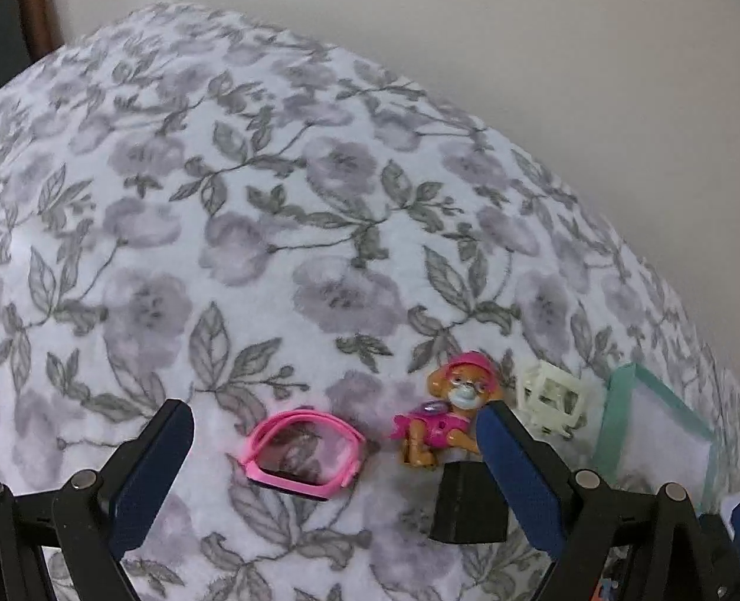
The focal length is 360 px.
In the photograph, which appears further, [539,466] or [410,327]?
[410,327]

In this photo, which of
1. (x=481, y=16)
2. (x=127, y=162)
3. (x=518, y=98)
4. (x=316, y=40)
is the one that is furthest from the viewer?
(x=316, y=40)

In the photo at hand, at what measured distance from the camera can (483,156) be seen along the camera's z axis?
346mm

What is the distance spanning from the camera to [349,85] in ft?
1.140

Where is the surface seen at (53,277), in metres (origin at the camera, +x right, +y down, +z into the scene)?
(-0.224, -0.017, 0.185)

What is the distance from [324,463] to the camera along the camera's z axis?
0.634 feet

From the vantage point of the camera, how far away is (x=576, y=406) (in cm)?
22.5

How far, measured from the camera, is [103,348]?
0.181 meters

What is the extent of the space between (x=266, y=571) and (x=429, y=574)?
10.0 cm

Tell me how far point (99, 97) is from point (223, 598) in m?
0.465

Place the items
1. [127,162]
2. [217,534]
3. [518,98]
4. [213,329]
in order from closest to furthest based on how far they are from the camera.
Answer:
[217,534]
[213,329]
[127,162]
[518,98]

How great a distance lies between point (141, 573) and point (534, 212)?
1.416ft

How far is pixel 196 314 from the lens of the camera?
0.208m

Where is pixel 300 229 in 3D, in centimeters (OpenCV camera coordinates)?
(-5.0, -5.1, 25.3)

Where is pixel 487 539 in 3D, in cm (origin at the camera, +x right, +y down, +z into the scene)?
(7.2, 13.6, 16.8)

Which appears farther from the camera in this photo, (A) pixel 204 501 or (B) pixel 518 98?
(B) pixel 518 98

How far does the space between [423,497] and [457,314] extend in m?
0.128

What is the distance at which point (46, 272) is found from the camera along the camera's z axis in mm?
184

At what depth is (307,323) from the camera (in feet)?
0.740

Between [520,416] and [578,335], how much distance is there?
10.4 centimetres

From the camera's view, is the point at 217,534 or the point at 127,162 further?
the point at 127,162

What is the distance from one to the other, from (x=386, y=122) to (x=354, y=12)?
0.643ft

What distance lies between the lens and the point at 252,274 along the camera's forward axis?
0.229m
